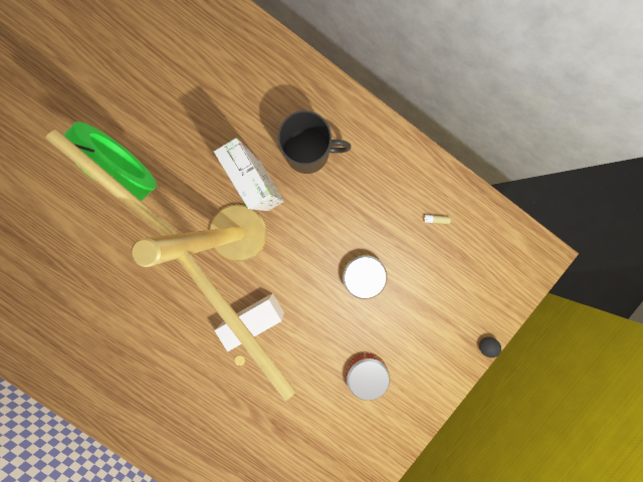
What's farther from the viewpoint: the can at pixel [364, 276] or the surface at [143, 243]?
can at pixel [364, 276]
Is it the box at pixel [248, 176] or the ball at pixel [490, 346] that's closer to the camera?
box
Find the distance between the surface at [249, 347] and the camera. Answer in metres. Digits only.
0.324
